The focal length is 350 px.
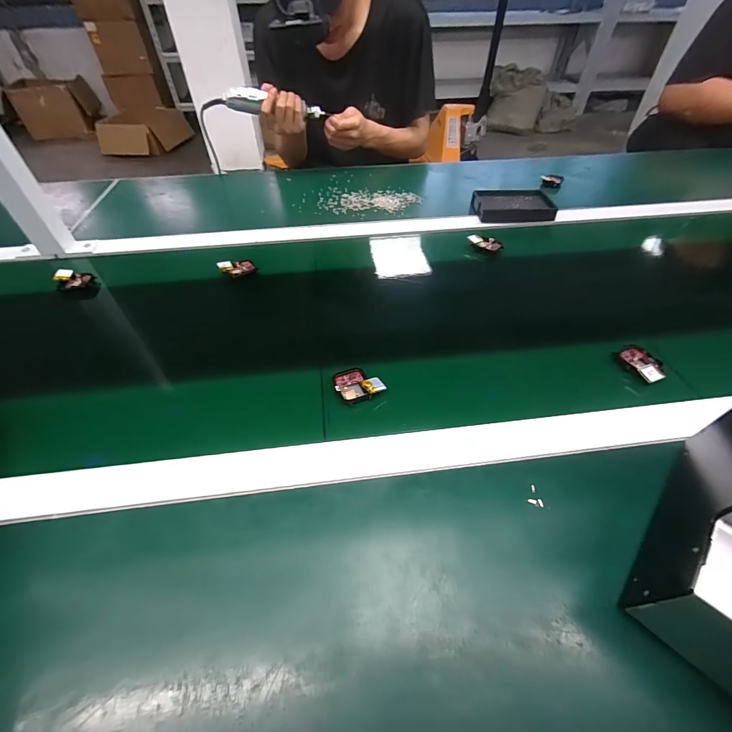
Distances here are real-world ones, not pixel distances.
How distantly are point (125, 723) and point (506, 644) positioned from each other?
0.808 feet

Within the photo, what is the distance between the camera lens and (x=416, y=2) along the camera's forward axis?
2.611ft

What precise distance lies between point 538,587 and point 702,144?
1.37 metres

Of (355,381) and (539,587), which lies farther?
(355,381)

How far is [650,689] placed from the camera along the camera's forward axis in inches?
9.15

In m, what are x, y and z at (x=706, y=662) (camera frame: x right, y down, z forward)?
(0.216, 0.188, 0.224)

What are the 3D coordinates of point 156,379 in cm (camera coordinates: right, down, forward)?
(-47.4, 2.9, 80.0)

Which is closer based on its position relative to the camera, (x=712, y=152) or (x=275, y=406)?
(x=275, y=406)

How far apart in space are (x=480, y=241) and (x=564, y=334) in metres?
0.23

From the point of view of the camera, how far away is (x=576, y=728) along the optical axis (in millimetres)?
218

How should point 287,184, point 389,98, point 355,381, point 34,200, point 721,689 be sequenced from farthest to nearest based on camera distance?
point 389,98 > point 287,184 > point 34,200 > point 355,381 > point 721,689

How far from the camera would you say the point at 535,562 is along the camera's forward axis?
28.2 cm

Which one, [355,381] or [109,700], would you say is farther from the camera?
[355,381]

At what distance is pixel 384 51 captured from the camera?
0.86m

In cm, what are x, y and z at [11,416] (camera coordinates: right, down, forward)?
(-42.8, 6.1, 42.7)

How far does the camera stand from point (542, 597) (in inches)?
10.39

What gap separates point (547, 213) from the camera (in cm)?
65.4

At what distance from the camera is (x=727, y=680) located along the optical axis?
0.22 meters

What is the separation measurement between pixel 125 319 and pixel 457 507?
732 mm

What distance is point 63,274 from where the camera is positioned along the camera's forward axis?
1.768 ft

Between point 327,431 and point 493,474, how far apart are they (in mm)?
165

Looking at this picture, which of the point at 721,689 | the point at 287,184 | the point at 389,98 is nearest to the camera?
the point at 721,689

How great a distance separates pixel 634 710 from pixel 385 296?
2.479ft
